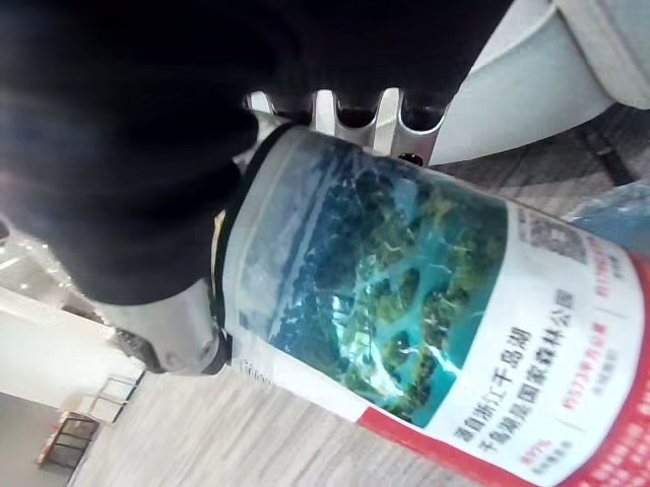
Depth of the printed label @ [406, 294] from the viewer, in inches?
Roughly 2.9 in.
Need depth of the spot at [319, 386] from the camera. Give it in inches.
Roughly 3.3 in from the viewpoint.
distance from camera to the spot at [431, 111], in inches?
Somewhere near 3.7 in.
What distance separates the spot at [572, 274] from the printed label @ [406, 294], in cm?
Roughly 3.8 cm.
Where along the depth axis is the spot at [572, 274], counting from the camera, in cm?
Close to 7.1 cm.
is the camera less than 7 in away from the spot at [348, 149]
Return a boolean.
true
